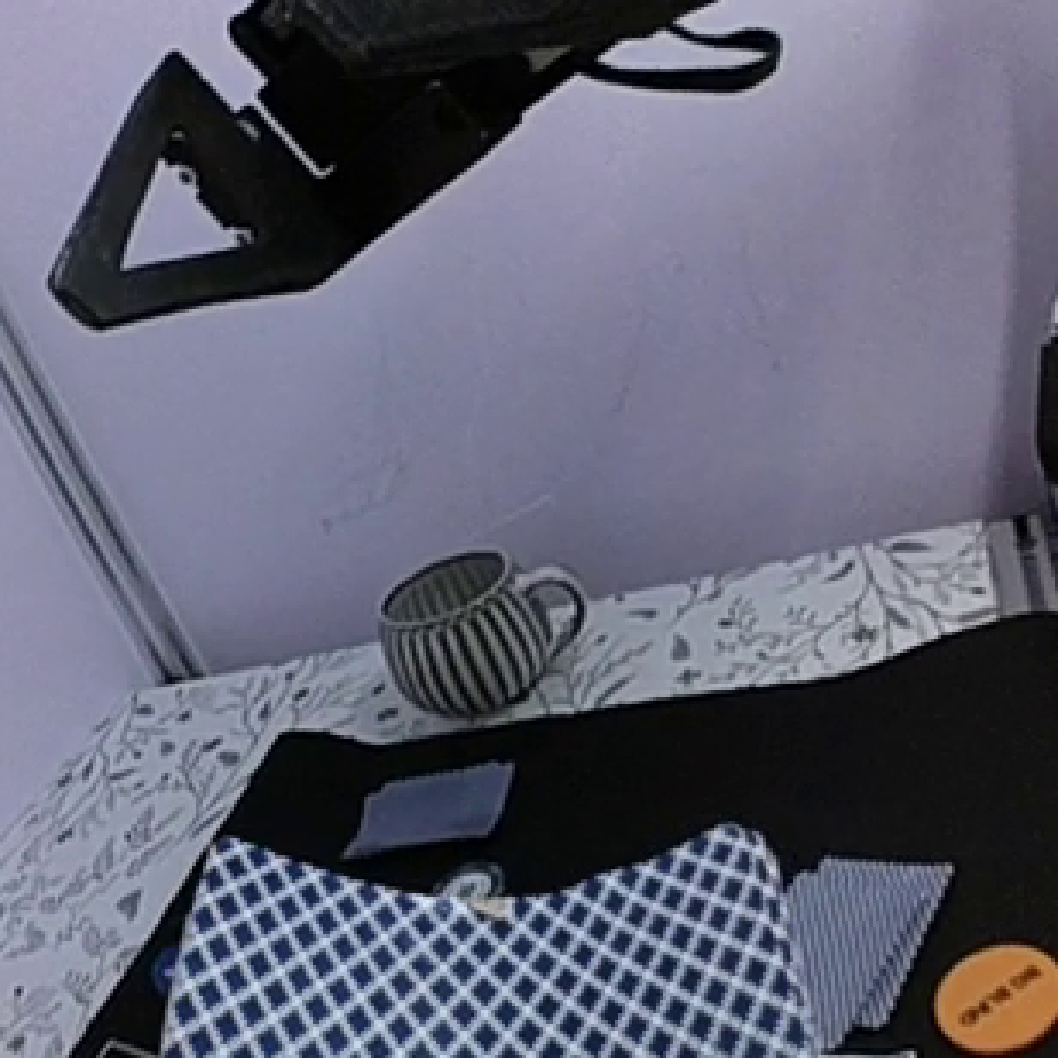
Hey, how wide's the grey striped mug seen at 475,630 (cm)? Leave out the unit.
12.8
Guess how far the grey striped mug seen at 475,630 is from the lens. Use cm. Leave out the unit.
69.1
